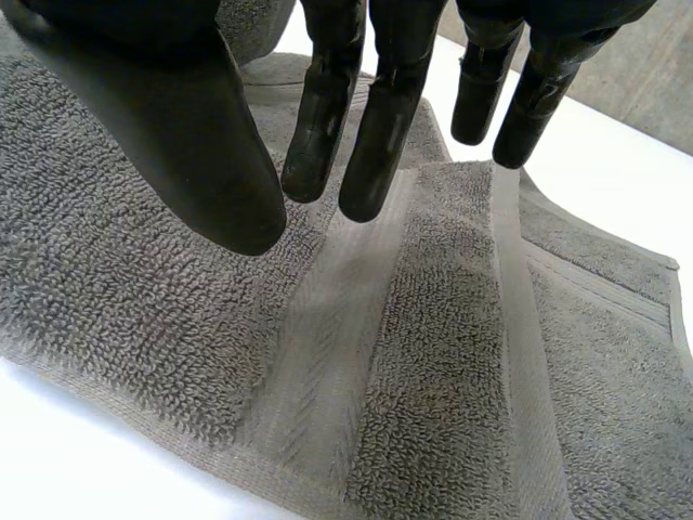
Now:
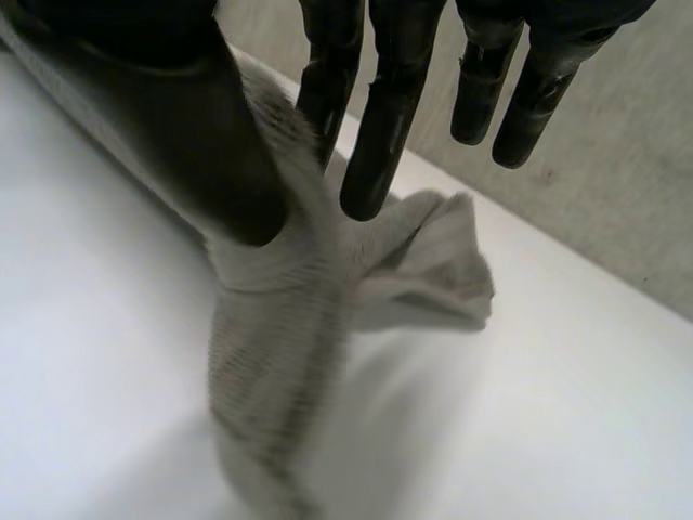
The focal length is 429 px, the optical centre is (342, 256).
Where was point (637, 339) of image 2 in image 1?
out of view
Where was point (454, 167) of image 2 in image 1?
[678, 136]
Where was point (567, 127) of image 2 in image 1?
out of view
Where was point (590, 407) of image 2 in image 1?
out of view
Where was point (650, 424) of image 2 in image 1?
out of view
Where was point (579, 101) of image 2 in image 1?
out of view
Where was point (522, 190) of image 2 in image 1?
out of view
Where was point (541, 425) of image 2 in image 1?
out of view
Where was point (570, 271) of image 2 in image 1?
out of view
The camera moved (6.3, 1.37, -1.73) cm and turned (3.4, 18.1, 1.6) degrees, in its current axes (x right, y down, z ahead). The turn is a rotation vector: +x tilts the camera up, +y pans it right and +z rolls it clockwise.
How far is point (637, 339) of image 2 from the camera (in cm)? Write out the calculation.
Same point in image 1: out of view, so can't triangulate
Depth: about 48.3 cm
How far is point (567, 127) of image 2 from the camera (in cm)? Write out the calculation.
Same point in image 1: out of view, so can't triangulate
Depth: about 59.9 cm
